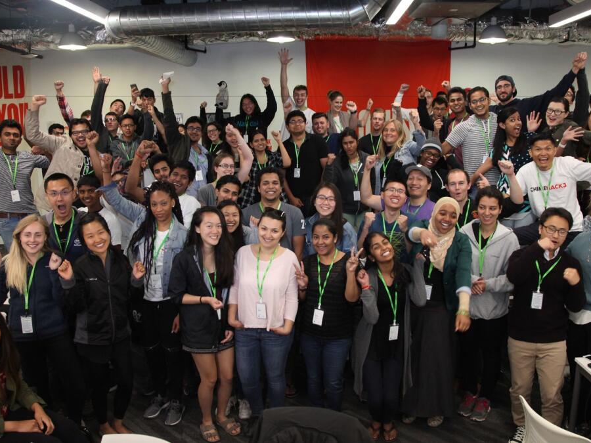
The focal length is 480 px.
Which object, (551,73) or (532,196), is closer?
(532,196)

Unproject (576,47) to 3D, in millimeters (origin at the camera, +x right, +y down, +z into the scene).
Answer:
(4968, -3072, 8315)

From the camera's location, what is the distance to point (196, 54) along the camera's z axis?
8.58 metres

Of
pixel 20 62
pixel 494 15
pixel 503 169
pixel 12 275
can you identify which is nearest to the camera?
pixel 12 275

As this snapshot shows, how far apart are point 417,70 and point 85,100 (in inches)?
239

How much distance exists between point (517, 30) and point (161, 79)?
17.3 feet

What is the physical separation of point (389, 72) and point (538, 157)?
5.27 meters

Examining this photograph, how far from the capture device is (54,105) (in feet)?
29.7

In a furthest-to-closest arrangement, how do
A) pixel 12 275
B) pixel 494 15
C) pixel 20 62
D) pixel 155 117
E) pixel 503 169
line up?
pixel 20 62, pixel 494 15, pixel 155 117, pixel 503 169, pixel 12 275

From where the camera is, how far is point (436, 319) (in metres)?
3.08

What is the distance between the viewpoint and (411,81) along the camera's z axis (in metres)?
8.36

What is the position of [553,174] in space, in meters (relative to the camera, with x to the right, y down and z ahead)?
(1.95, -0.36, 3.55)

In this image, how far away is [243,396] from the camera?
3514 mm

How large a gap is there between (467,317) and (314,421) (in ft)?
4.63

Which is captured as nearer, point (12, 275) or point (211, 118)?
point (12, 275)

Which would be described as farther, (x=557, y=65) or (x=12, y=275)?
(x=557, y=65)

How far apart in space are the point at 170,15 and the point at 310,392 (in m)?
4.94

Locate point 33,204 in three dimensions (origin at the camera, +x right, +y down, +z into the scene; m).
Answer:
(-2.42, -0.16, 4.51)

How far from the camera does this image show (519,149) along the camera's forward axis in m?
3.95

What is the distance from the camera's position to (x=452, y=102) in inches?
202

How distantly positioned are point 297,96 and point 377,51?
10.7 ft

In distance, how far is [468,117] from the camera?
501 centimetres

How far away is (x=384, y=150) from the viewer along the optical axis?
4584 mm
